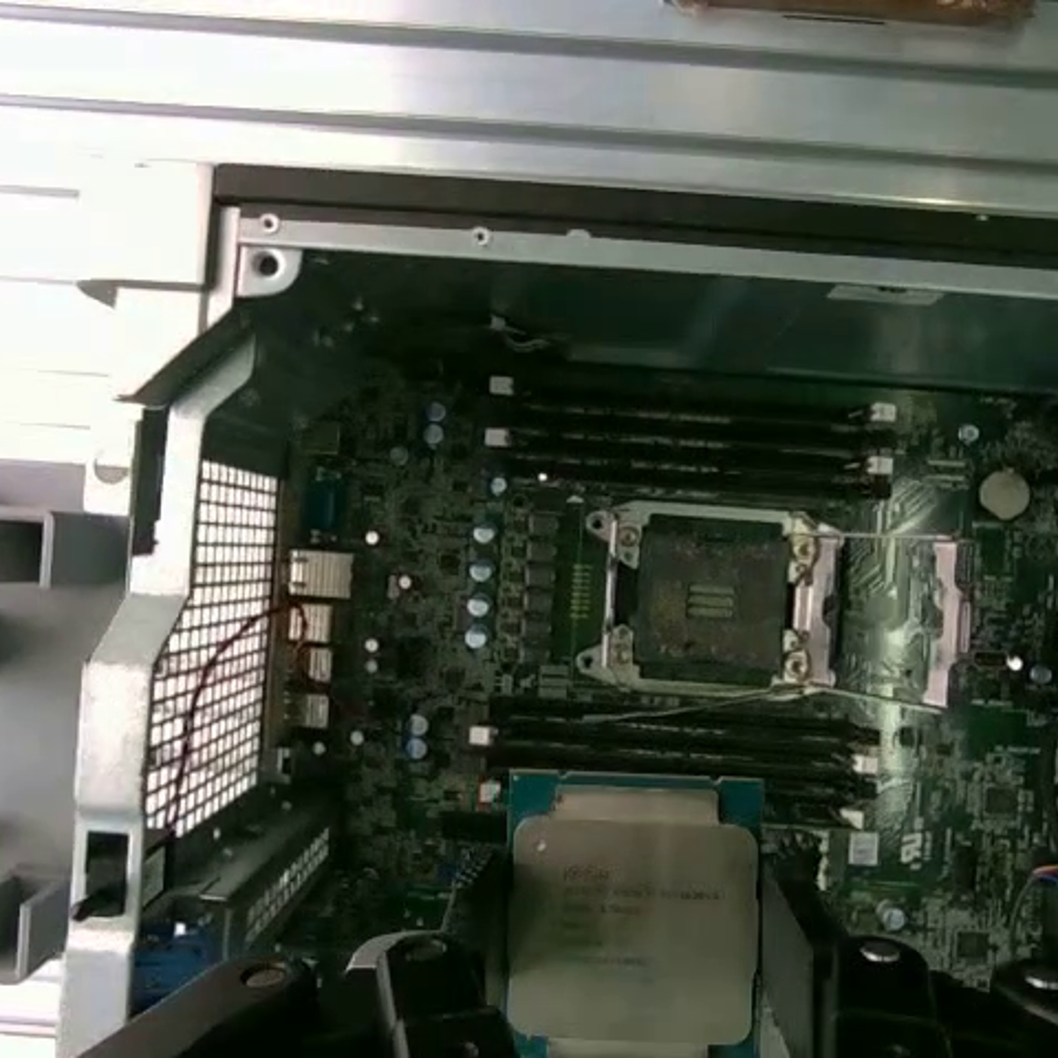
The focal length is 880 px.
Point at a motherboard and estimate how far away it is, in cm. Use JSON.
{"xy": [631, 571], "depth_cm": 35.0}
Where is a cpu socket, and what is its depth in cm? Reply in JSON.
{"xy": [719, 594], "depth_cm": 34.9}
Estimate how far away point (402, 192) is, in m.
0.20
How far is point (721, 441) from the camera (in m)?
0.35
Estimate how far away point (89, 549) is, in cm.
35.3
